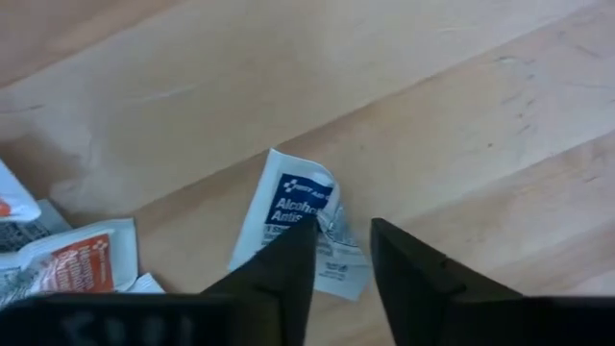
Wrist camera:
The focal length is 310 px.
(1) In which lateral direction, left or right, does the white packet at pixel <298, 190> sit relative to the gripper?
Solution: left
(2) What's the depth to the white packet at pixel <298, 190>? (in inches) Leave out the unit.
Solution: 3.8
